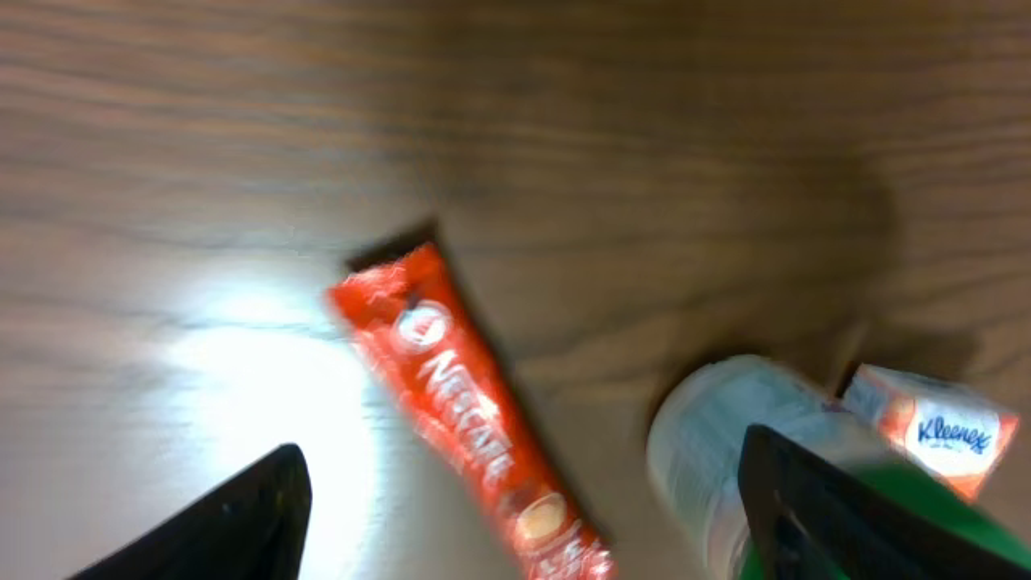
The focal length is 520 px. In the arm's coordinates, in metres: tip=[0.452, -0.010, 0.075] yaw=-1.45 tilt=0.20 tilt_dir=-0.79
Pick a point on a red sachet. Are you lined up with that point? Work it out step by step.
Red sachet: pixel (467, 410)
Spot straight below the gripper: (474, 325)
Gap right in the picture ≈ -0.003 m
Gap up in the picture ≈ -0.027 m
Picture right, in the arm's axes = (cos(yaw), sin(yaw)) = (cos(-1.45), sin(-1.45)) = (0.121, -0.993)
Picture up, in the arm's axes = (-sin(yaw), cos(yaw)) = (0.993, 0.121)
Move = gap right × picture right + gap up × picture up = -0.003 × (0.121, -0.993) + (-0.027) × (0.993, 0.121) = (-0.027, 0.000) m
Goal = tip + move = (0.452, -0.010) + (-0.027, 0.000) = (0.425, -0.010) m
Length of the move = √((-0.027)² + 0.000²) = 0.027 m
Lined up (within 0.02 m)? 0.027 ≥ 0.02, so no
